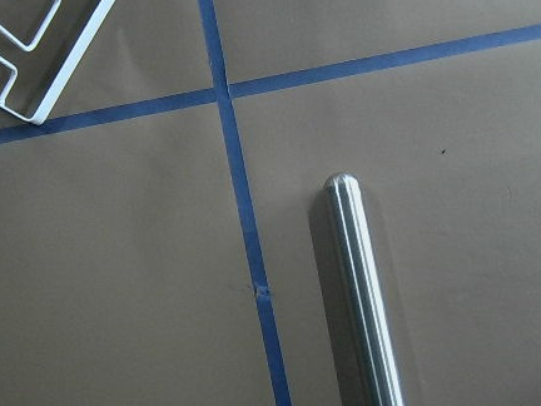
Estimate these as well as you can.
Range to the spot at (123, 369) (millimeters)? 380 millimetres.
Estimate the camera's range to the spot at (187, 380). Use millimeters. 379 millimetres.
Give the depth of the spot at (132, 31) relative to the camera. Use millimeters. 393 millimetres.
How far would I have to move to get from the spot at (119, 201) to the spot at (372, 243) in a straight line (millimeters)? 168 millimetres.
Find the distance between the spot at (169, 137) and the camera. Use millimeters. 388 millimetres.
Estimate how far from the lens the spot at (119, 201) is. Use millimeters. 387 millimetres.
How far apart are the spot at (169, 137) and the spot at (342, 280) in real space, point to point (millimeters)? 147 millimetres.
